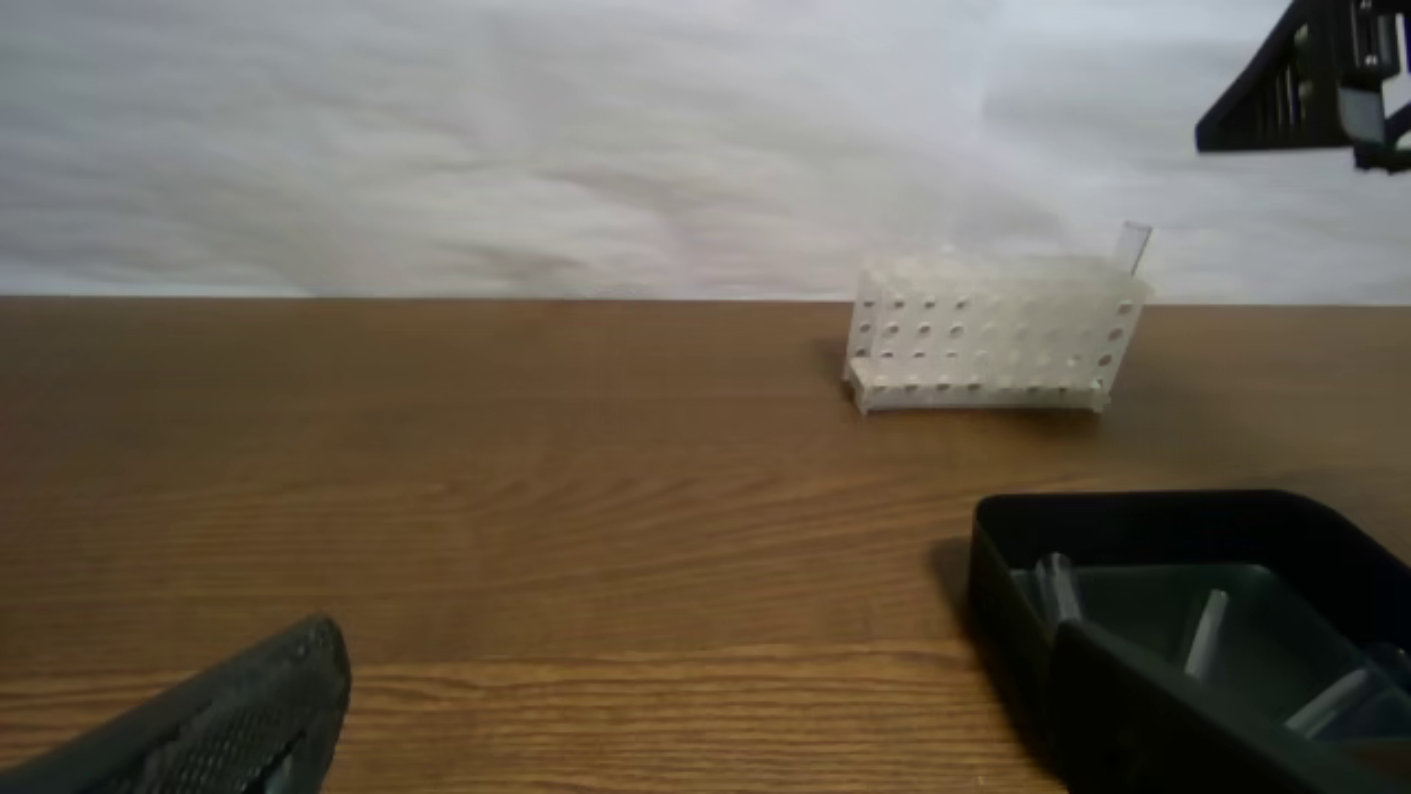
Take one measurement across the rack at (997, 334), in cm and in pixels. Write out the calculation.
Physical size ~ 18.7 cm
Opposite edges: (851, 321), (1138, 318)
Apparent size = sqrt((1138 - 851)**2 + (321 - 318)**2) = 287 px
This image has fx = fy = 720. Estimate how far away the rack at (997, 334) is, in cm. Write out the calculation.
Distance from the camera = focal length * physical size / apparent size = 720 * 18.7 / 287 = 46.9 cm
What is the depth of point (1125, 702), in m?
0.075
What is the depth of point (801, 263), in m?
0.628
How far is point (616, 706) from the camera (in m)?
0.284
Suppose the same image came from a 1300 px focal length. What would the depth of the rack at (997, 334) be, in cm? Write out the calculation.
Distance from the camera = focal length * physical size / apparent size = 1300 * 18.7 / 287 = 84.7 cm
